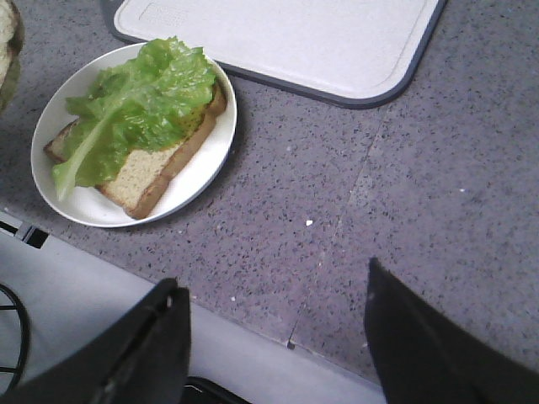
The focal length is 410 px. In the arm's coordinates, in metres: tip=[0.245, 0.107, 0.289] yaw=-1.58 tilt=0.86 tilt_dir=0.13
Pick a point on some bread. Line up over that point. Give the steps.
Bread: at (146, 172)
Where the gripper would land: (325, 367)
Gap right in the image ≈ -0.127 m
Gap up in the image ≈ 0.145 m
Image right, in the arm's axes = (cos(yaw), sin(yaw)) = (cos(-1.58), sin(-1.58)) = (-0.009, -1.000)
Image up, in the arm's axes = (-sin(yaw), cos(yaw)) = (1.000, -0.009)
Move = gap right × image right + gap up × image up = -0.127 × (-0.009, -1.000) + 0.145 × (1.000, -0.009) = (0.146, 0.126) m
New position = tip + move = (0.245, 0.107) + (0.146, 0.126) = (0.391, 0.233) m
Length of the move = √(0.146² + 0.126²) = 0.193 m
Lined up before the move (within 0.02 m)? 0.193 ≥ 0.02, so no
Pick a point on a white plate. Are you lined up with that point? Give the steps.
White plate: at (87, 206)
Where the gripper would land: (325, 367)
Gap right in the image ≈ -0.187 m
Gap up in the image ≈ 0.129 m
Image right, in the arm's axes = (cos(yaw), sin(yaw)) = (cos(-1.58), sin(-1.58)) = (-0.009, -1.000)
Image up, in the arm's axes = (-sin(yaw), cos(yaw)) = (1.000, -0.009)
Move = gap right × image right + gap up × image up = -0.187 × (-0.009, -1.000) + 0.129 × (1.000, -0.009) = (0.131, 0.186) m
New position = tip + move = (0.245, 0.107) + (0.131, 0.186) = (0.376, 0.293) m
Length of the move = √(0.131² + 0.186²) = 0.228 m
Lined up (within 0.02 m)? 0.228 ≥ 0.02, so no
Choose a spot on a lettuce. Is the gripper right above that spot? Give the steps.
Lettuce: at (143, 103)
Where the gripper would land: (325, 367)
Gap right in the image ≈ -0.121 m
Gap up in the image ≈ 0.189 m
Image right, in the arm's axes = (cos(yaw), sin(yaw)) = (cos(-1.58), sin(-1.58)) = (-0.009, -1.000)
Image up, in the arm's axes = (-sin(yaw), cos(yaw)) = (1.000, -0.009)
Move = gap right × image right + gap up × image up = -0.121 × (-0.009, -1.000) + 0.189 × (1.000, -0.009) = (0.190, 0.119) m
New position = tip + move = (0.245, 0.107) + (0.190, 0.119) = (0.435, 0.226) m
Length of the move = √(0.190² + 0.119²) = 0.224 m
Lined up (within 0.02 m)? 0.224 ≥ 0.02, so no
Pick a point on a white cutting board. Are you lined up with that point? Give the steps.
White cutting board: at (347, 52)
Where the gripper would land: (325, 367)
Gap right in the image ≈ 0.042 m
Gap up in the image ≈ 0.252 m
Image right, in the arm's axes = (cos(yaw), sin(yaw)) = (cos(-1.58), sin(-1.58)) = (-0.009, -1.000)
Image up, in the arm's axes = (-sin(yaw), cos(yaw)) = (1.000, -0.009)
Move = gap right × image right + gap up × image up = 0.042 × (-0.009, -1.000) + 0.252 × (1.000, -0.009) = (0.252, -0.044) m
New position = tip + move = (0.245, 0.107) + (0.252, -0.044) = (0.497, 0.063) m
Length of the move = √(0.252² + (-0.044)²) = 0.256 m
Lined up (within 0.02 m)? 0.256 ≥ 0.02, so no
